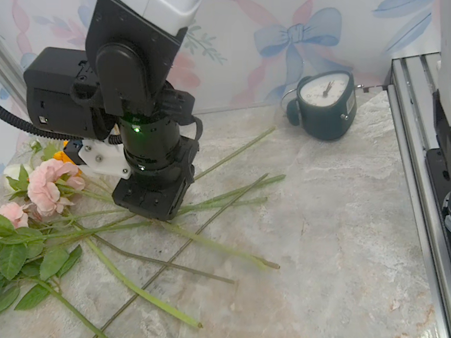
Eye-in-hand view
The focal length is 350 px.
- Is the width of the teal clock at [319, 104] above 8.1in? True or false?
= False
